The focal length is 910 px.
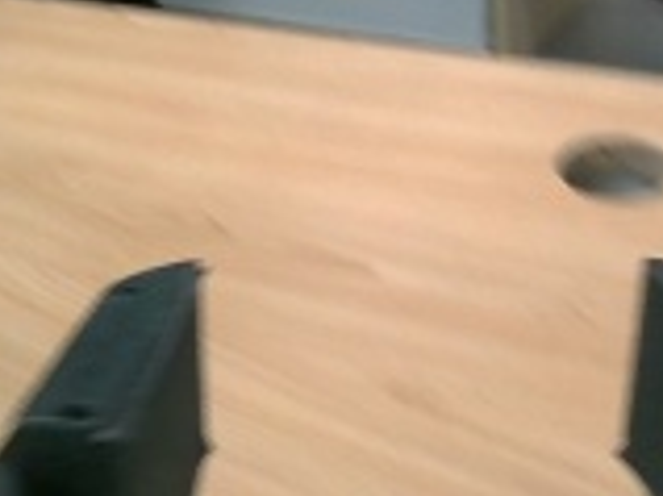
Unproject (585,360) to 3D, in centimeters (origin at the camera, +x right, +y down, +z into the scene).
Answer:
(8.3, 3.7, 29.1)

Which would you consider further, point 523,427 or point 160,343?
point 523,427

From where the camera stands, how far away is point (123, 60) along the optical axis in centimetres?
53.8

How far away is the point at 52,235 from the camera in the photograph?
15.48 inches

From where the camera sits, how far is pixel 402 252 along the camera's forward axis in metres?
0.351

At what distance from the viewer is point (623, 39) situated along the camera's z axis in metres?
1.723

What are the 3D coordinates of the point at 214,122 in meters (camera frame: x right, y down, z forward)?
(-0.058, -0.063, 0.458)

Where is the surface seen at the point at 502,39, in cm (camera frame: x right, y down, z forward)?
(30.7, -37.3, 162.9)

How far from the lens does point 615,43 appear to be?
1718mm

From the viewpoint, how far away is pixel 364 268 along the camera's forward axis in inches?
13.60

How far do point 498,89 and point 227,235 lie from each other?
0.160 m

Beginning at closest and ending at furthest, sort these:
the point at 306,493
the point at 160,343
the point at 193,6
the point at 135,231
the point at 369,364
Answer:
1. the point at 160,343
2. the point at 306,493
3. the point at 369,364
4. the point at 135,231
5. the point at 193,6

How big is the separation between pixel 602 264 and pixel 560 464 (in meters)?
0.095

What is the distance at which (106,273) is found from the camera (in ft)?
1.204

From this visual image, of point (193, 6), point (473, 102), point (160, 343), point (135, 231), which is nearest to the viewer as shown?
point (160, 343)

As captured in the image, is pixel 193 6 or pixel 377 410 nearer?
pixel 377 410

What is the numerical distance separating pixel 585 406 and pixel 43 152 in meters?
0.303

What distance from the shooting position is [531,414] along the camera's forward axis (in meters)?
0.276

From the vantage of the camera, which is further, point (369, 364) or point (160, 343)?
point (369, 364)

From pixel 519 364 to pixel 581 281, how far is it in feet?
0.157

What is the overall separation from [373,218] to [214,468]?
0.444ft

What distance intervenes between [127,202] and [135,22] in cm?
21.4

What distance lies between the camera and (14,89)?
526 mm
